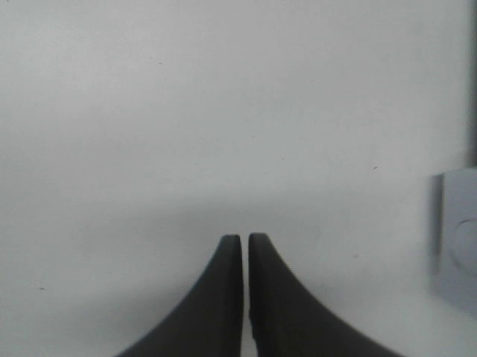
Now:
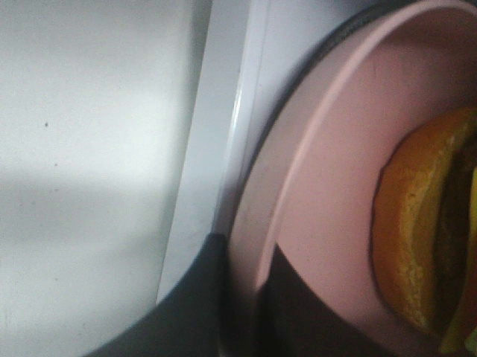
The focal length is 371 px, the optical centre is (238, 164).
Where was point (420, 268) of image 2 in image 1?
out of view
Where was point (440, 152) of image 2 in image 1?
out of view
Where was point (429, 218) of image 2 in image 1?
out of view
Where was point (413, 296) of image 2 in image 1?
out of view
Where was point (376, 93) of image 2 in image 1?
out of view
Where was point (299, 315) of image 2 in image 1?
on the gripper
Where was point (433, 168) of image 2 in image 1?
out of view
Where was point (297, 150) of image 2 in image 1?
out of view
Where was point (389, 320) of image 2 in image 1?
out of view
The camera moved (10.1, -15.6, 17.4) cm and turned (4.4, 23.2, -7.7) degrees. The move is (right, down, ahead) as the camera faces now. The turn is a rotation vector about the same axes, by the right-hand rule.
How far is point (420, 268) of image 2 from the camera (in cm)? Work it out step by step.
Same point in image 1: out of view, so can't triangulate
Depth ≈ 14.8 cm
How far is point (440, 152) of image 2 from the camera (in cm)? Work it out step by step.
Same point in image 1: out of view, so can't triangulate
Depth ≈ 14.8 cm
